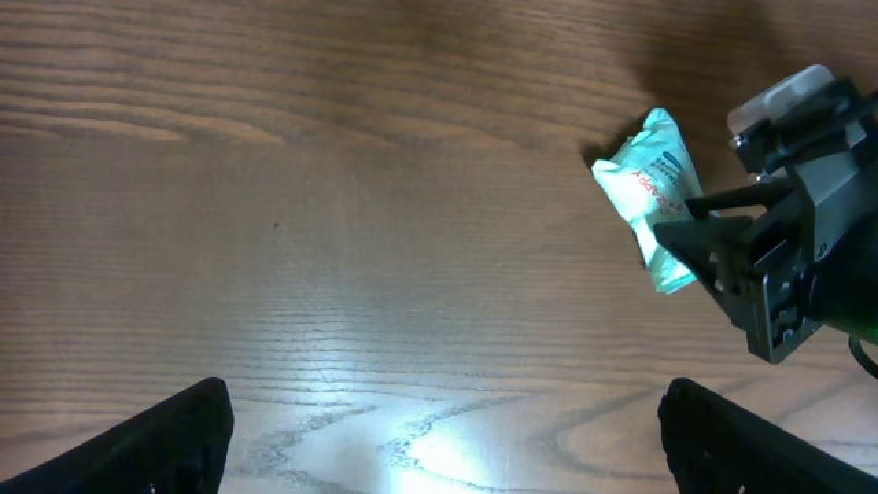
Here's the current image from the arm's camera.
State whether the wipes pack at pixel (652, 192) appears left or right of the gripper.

The answer is right.

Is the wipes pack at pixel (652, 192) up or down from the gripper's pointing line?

It's down.

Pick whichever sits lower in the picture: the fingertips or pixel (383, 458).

In the picture, pixel (383, 458) appears lower than the fingertips.

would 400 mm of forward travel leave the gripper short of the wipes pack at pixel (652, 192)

No.

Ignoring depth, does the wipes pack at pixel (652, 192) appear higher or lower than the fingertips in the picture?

The wipes pack at pixel (652, 192) is higher in the picture.

